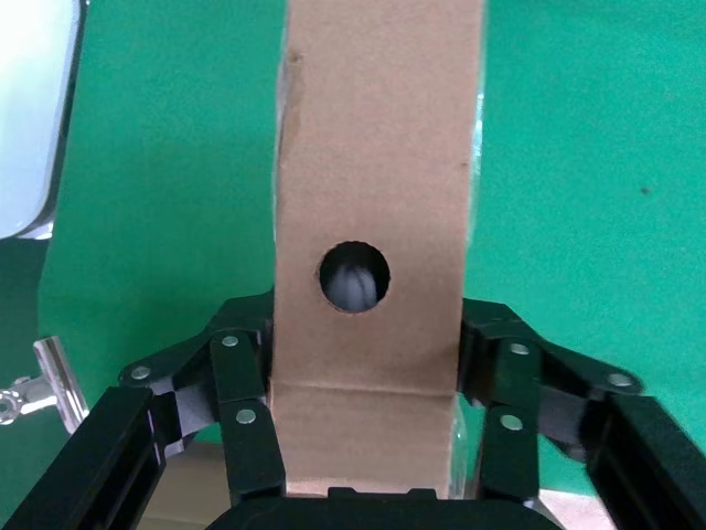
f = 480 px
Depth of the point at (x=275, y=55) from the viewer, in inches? 15.0 in
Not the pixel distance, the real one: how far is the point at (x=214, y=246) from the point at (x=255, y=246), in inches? 1.3 in
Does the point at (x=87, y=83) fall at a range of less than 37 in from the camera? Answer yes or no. yes
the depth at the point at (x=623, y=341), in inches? 15.8 in
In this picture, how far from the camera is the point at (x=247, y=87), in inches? 15.1 in
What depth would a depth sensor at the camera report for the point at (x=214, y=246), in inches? 15.3 in
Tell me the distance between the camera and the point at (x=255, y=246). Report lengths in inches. 15.4 in
